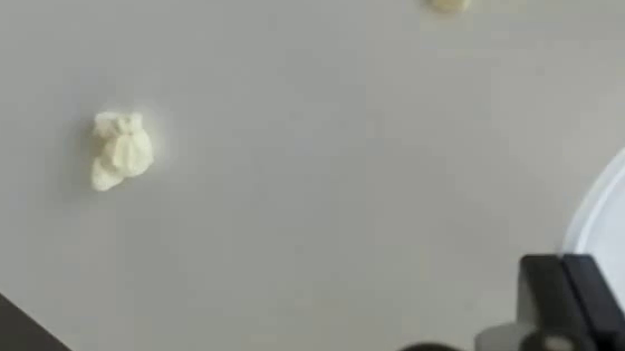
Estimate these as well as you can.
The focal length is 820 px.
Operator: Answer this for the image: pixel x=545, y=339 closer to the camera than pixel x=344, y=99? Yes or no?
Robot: Yes.
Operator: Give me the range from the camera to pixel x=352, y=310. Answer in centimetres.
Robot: 27.0 centimetres.
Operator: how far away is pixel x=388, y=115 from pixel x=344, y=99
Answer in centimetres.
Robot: 1.4 centimetres.
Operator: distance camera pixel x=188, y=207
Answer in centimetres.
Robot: 26.5 centimetres.
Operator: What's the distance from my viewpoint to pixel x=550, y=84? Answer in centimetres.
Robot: 23.3 centimetres.
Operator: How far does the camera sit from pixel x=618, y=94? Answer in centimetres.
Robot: 23.1 centimetres.
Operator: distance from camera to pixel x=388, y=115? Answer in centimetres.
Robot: 24.4 centimetres.
